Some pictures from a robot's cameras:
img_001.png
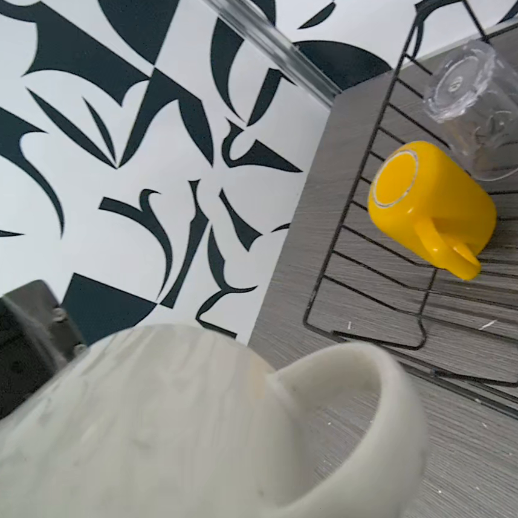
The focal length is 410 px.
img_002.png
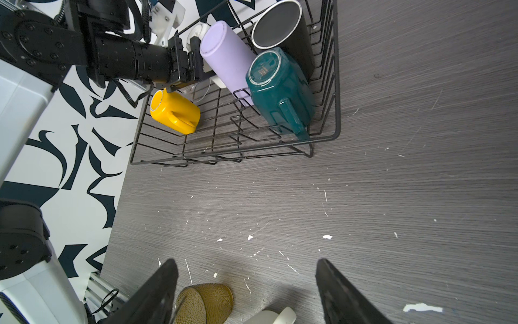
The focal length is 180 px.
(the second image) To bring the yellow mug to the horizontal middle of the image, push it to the right.
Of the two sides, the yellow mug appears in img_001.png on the right.
